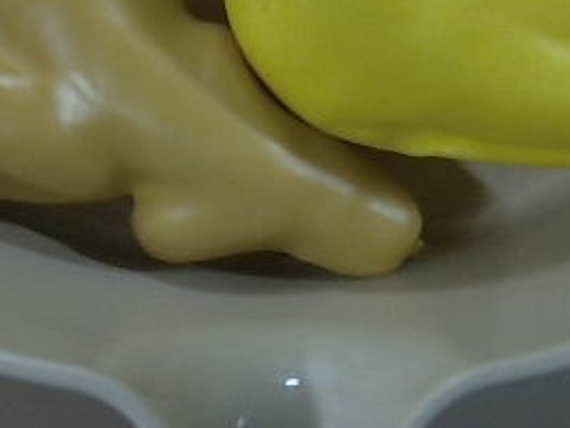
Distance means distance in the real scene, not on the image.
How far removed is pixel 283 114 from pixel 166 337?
42mm

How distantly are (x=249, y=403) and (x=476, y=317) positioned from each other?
0.039 m

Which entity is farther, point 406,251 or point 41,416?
point 41,416

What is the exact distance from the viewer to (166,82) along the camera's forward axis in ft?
0.527

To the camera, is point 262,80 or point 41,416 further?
point 41,416

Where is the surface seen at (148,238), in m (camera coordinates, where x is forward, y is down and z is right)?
(0.169, 0.004, -0.023)

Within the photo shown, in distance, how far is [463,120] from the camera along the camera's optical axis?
15.6 cm

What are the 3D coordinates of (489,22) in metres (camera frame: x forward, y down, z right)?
(0.147, -0.027, 0.029)

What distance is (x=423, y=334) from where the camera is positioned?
15.4 centimetres

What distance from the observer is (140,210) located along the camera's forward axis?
170 mm

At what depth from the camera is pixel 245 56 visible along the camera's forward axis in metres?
0.166

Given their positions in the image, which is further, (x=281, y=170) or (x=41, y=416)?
(x=41, y=416)

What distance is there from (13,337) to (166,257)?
0.117ft

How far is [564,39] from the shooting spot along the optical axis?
149 millimetres

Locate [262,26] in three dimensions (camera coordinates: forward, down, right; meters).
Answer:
(0.154, -0.029, -0.004)

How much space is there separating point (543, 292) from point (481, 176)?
0.031 m

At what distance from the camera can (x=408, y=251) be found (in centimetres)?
17.2

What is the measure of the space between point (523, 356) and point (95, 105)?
0.252ft

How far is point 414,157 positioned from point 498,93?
0.030m

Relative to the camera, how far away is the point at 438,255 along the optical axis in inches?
6.99

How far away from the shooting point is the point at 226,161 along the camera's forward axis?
16.3 centimetres
